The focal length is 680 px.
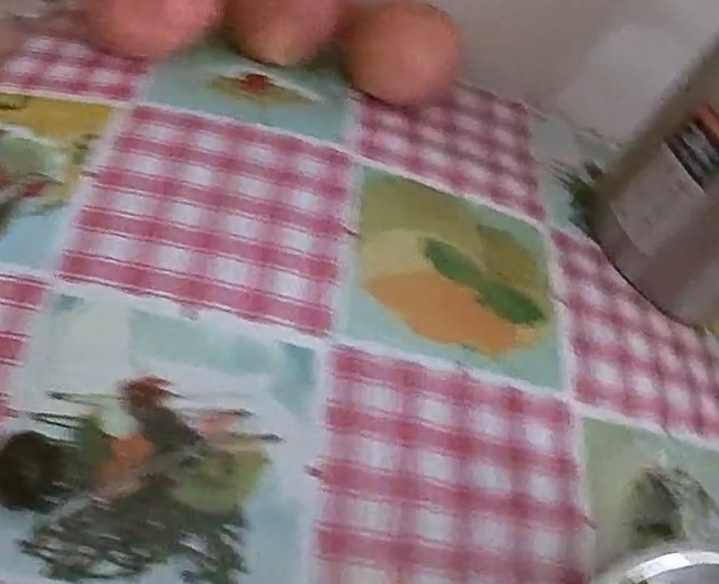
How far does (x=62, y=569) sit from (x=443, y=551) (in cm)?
14.6

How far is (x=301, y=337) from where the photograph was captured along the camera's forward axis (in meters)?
0.291

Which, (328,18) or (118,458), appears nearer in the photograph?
(118,458)

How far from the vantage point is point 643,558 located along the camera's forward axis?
0.243 meters

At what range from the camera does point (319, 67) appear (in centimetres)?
42.5

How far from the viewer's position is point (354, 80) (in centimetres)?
42.7

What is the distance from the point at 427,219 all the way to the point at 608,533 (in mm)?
184

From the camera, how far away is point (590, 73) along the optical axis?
0.467 metres

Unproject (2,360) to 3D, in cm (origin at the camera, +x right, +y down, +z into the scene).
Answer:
(-14.0, 2.1, 24.0)

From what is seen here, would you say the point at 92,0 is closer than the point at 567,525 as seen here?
No

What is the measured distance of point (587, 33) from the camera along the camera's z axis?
44.4cm

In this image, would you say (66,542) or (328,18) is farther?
(328,18)

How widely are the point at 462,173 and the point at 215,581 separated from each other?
274 mm

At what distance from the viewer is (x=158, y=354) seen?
264 millimetres

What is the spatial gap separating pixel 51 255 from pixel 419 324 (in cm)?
17.0

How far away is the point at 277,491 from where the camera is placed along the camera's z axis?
0.246 metres

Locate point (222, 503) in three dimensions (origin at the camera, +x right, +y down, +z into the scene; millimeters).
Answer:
(-51, 76, 236)

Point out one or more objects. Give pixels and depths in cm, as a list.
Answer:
- checked pink tablecloth (195,198): 31.7 cm
